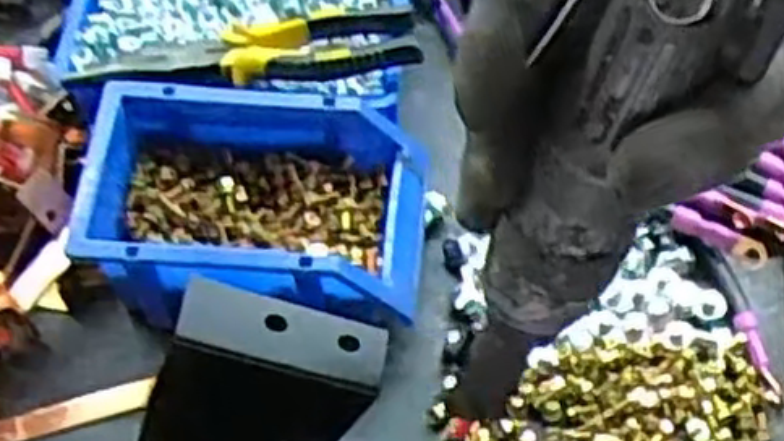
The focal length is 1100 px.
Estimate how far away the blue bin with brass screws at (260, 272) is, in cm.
61.4
